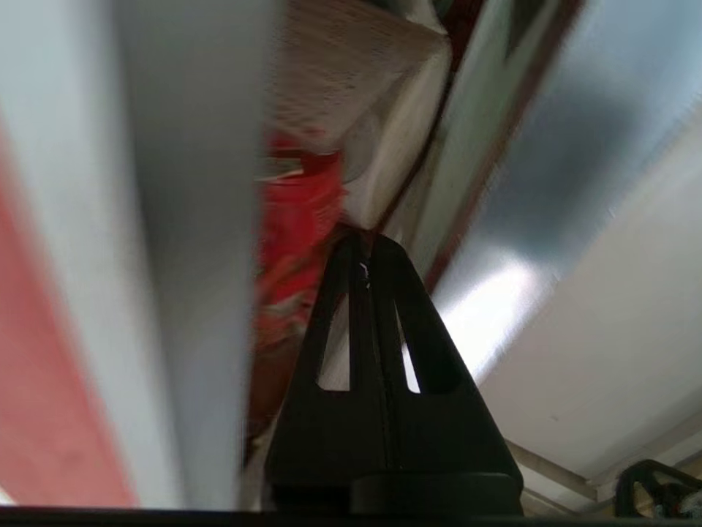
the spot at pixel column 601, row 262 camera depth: 834mm.
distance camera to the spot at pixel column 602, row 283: 862mm.
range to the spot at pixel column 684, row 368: 932mm.
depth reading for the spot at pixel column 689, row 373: 936mm.
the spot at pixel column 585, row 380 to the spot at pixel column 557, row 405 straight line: 117mm.
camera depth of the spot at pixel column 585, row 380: 1034mm.
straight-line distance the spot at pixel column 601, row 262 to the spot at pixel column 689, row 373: 321mm.
